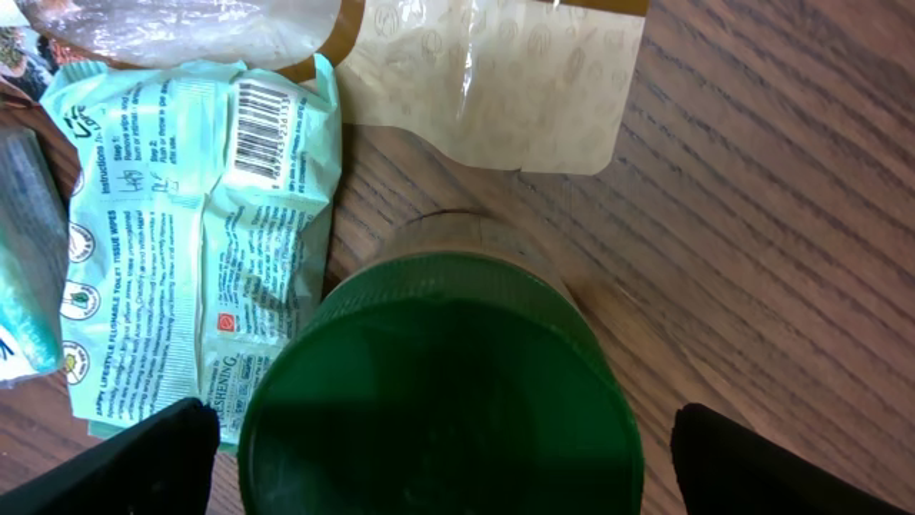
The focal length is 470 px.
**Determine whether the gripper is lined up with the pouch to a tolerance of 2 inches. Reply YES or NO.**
NO

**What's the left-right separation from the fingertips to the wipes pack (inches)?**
2.8 inches left

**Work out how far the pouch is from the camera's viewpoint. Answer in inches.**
4.8 inches

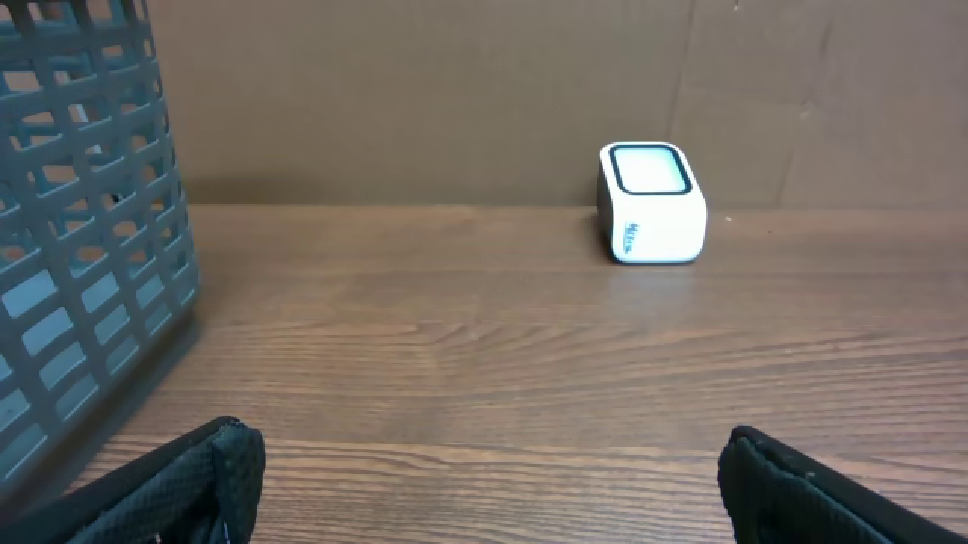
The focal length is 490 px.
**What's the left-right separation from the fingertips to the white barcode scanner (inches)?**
6.2 inches right

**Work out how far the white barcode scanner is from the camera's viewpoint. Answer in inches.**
18.1 inches

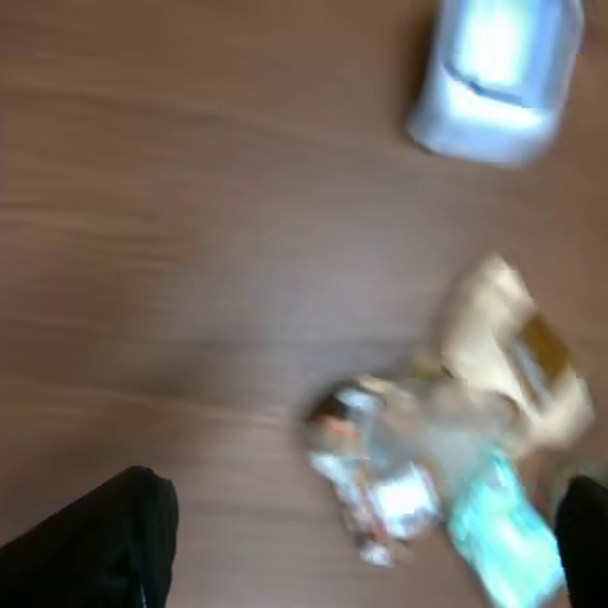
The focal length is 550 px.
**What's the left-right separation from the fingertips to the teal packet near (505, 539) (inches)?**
4.4 inches right

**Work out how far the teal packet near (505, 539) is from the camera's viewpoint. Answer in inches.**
16.7 inches

